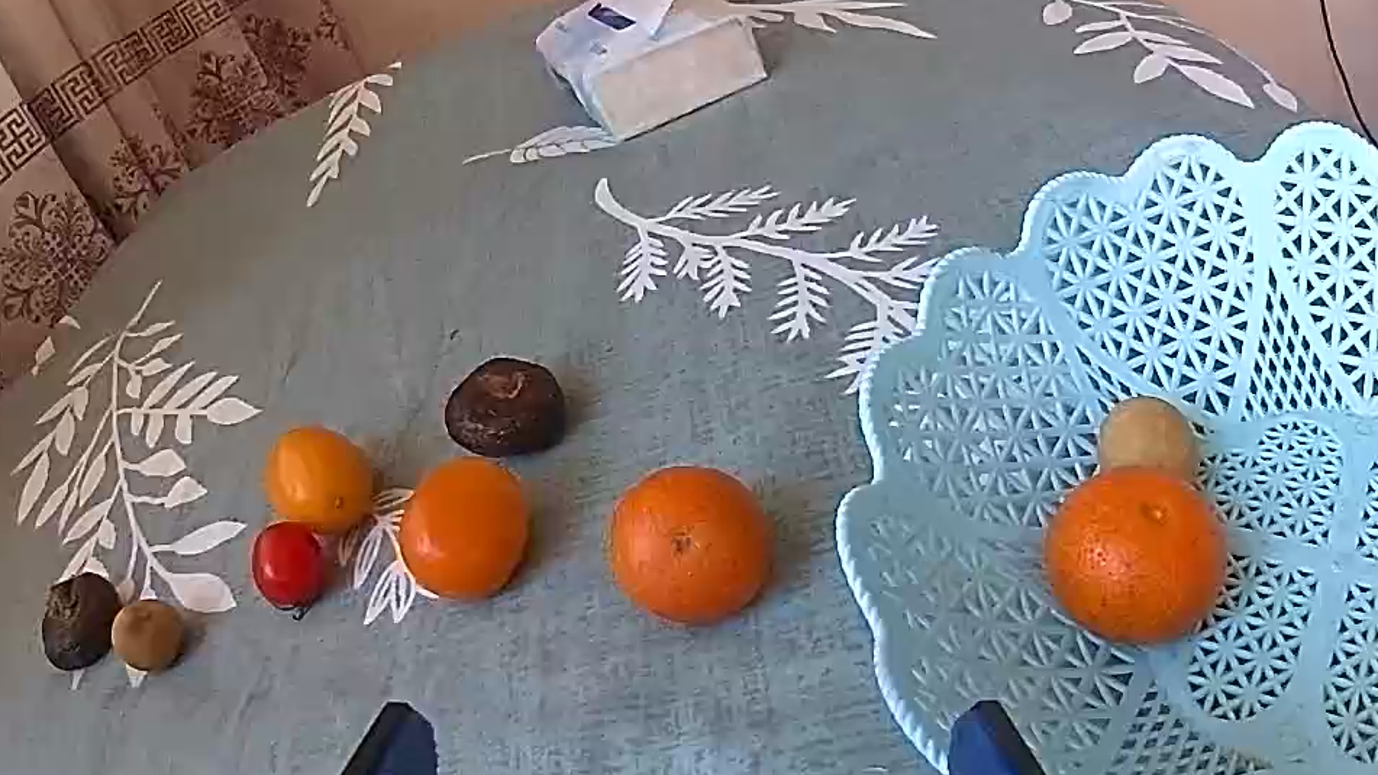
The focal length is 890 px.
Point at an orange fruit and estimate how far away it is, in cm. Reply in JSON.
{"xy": [690, 543], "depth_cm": 21.1}
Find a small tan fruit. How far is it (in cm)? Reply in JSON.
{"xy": [1148, 433], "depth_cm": 18.7}
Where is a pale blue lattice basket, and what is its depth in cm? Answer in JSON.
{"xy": [1349, 759], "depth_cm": 13.9}
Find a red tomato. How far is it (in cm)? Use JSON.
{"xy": [287, 556], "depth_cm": 27.1}
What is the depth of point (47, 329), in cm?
64.2
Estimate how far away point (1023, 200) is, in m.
0.305
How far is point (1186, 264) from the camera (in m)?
0.210
